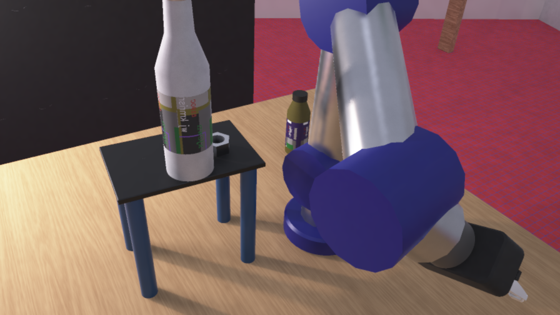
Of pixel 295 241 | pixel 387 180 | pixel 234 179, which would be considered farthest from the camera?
pixel 234 179

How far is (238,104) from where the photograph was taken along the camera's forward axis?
61.30 inches

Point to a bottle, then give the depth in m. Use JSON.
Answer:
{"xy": [297, 121], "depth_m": 0.901}

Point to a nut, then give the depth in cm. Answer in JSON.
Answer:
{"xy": [220, 144], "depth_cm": 60.3}

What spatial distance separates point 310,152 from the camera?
25.31 inches

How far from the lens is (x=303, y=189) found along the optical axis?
678 mm

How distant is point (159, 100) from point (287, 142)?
0.453 meters

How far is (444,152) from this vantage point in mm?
411

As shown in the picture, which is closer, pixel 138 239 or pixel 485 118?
pixel 138 239

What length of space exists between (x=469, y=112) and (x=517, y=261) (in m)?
2.191

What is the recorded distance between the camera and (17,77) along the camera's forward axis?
1144mm

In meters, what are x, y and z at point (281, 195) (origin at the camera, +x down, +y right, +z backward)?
(0.071, 0.003, -0.839)

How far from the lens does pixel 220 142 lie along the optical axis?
607 mm

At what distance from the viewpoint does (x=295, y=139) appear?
3.034 feet

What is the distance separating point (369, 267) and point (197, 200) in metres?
0.476

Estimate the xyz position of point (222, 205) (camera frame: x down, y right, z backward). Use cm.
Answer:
(7.9, -9.4, -75.0)

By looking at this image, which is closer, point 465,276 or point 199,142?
point 465,276

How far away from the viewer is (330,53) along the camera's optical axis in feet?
1.852

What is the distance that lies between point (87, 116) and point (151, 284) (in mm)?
815
